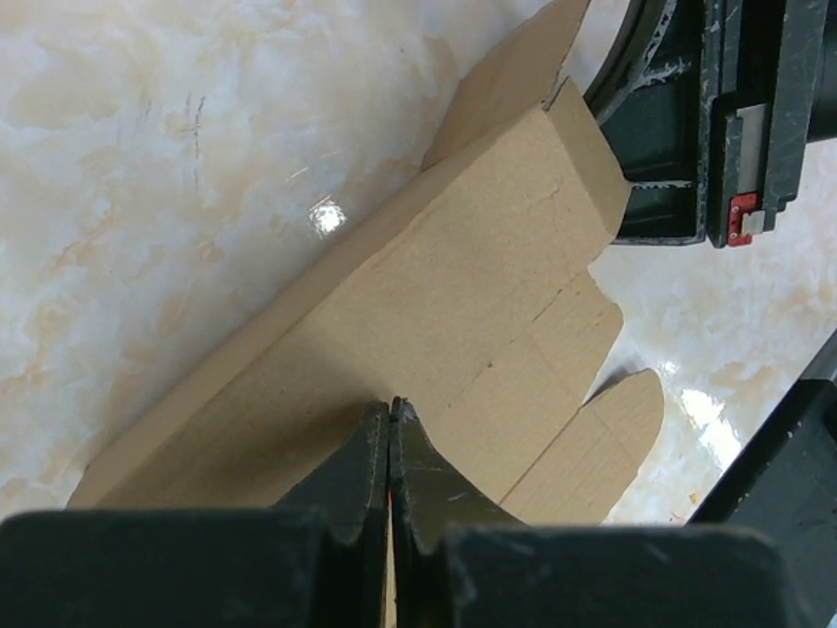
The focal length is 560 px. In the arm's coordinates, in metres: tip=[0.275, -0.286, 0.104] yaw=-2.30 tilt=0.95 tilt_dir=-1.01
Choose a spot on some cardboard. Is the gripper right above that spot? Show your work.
Cardboard: at (457, 303)
Where the gripper would land: (314, 395)
Error right in the image ≈ 0.020 m
Error up in the image ≈ 0.031 m
Image right, in the arm's axes = (cos(yaw), sin(yaw)) = (cos(-2.30), sin(-2.30)) = (-0.666, -0.746)
Image up, in the arm's axes = (-sin(yaw), cos(yaw)) = (0.746, -0.666)
Move = error right * image right + error up * image up = 0.020 * (-0.666, -0.746) + 0.031 * (0.746, -0.666) = (0.010, -0.036) m
New position = tip + move = (0.275, -0.286) + (0.010, -0.036) = (0.285, -0.322) m
Distance to move = sqrt(0.010^2 + (-0.036)^2) = 0.037 m
Lined up (within 0.02 m)? 0.037 >= 0.02, so no
